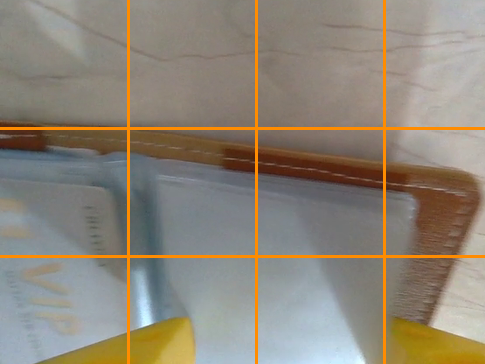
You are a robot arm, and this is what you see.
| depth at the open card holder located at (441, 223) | 77 mm |
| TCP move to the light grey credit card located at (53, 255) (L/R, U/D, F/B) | left: 58 mm / up: 23 mm / forward: 3 mm |
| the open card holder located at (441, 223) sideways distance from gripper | right: 36 mm |
